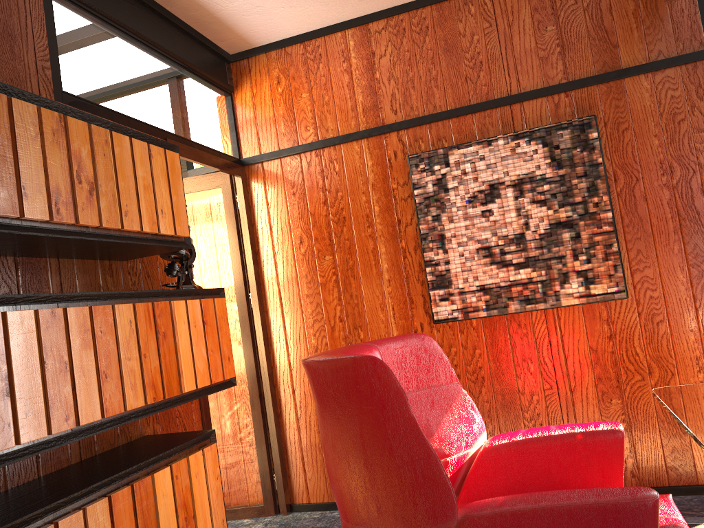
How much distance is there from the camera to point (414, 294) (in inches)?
124

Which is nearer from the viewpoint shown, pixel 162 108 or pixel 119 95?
pixel 119 95

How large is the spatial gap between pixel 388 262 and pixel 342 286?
0.93 ft

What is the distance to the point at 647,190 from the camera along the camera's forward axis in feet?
9.28

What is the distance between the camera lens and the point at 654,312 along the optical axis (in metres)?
2.81

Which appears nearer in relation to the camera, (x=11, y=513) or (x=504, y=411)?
(x=11, y=513)

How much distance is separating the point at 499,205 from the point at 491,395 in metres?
0.94

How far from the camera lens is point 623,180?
2861 millimetres

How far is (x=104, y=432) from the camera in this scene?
6.88 ft

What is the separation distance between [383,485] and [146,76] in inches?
86.5

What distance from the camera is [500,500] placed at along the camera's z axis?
1164 millimetres

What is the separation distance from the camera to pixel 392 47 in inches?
127

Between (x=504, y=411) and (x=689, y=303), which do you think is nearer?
(x=689, y=303)

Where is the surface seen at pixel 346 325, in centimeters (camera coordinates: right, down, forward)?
(-3, 33, 326)

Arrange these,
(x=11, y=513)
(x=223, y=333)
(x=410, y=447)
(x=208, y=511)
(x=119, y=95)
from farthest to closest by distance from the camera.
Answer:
(x=119, y=95) → (x=223, y=333) → (x=208, y=511) → (x=11, y=513) → (x=410, y=447)

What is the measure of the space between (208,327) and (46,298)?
29.0 inches

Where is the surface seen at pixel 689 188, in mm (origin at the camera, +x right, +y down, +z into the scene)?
(1535, -346, 2776)

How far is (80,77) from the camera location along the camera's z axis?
2310 millimetres

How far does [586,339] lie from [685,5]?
5.26 feet

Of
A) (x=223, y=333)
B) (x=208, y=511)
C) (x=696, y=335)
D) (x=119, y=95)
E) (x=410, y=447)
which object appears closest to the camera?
(x=410, y=447)

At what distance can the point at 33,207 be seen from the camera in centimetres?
155

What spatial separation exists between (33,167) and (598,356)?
2.47 meters

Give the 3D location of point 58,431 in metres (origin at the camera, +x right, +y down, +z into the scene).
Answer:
(-0.73, 0.41, 1.51)
